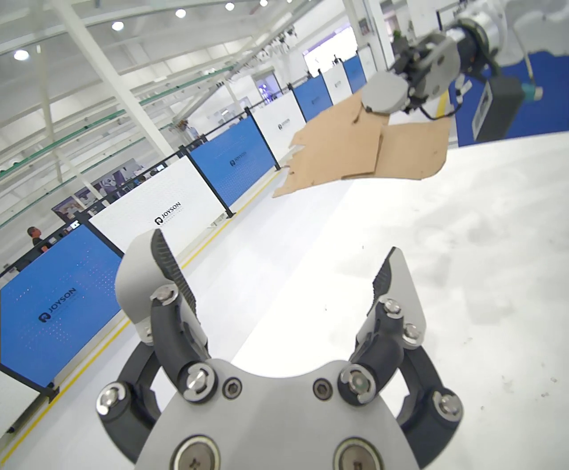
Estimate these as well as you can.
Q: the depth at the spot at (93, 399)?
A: The camera is 59.9 inches from the spot at (93, 399).
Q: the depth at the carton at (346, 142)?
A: The camera is 10.9 inches from the carton at (346, 142).
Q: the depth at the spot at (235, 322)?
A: The camera is 58.5 inches from the spot at (235, 322).
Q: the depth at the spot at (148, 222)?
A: The camera is 98.7 inches from the spot at (148, 222).
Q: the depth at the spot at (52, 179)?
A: The camera is 138.1 inches from the spot at (52, 179).
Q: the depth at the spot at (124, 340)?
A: The camera is 77.8 inches from the spot at (124, 340).
